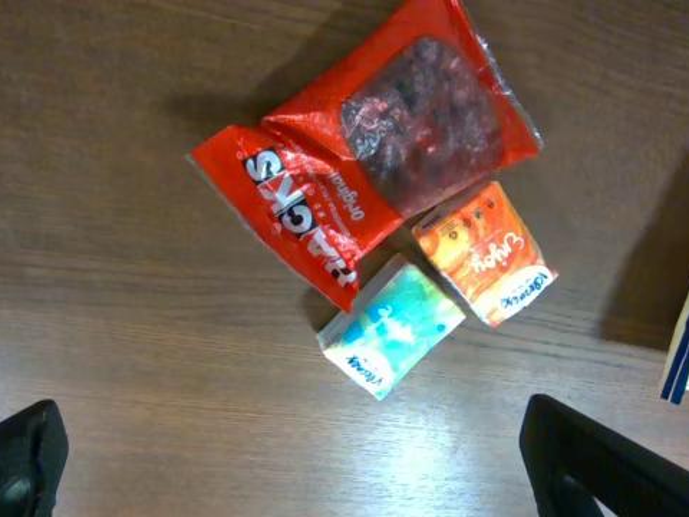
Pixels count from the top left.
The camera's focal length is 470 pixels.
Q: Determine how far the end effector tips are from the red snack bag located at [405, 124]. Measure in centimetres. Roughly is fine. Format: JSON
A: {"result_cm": 18}
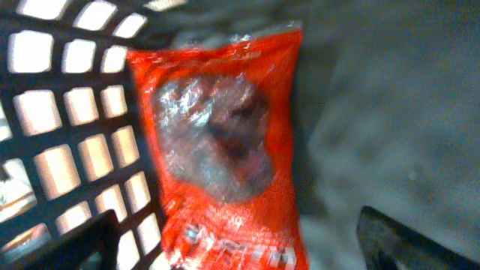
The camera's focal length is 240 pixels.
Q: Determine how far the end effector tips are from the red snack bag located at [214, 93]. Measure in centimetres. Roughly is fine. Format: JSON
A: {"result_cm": 7}
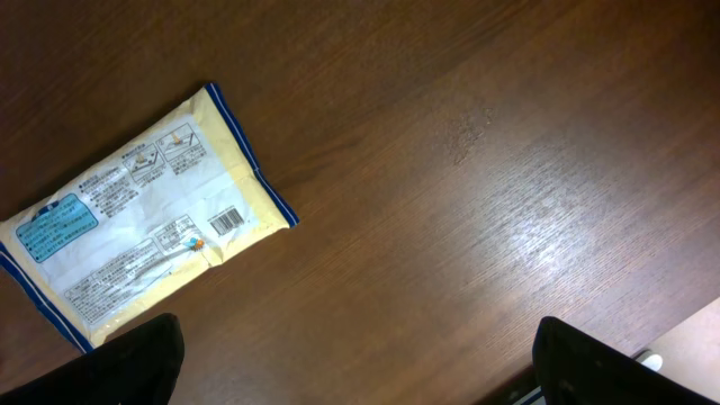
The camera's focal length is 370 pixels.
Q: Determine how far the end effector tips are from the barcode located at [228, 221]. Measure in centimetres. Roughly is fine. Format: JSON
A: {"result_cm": 24}
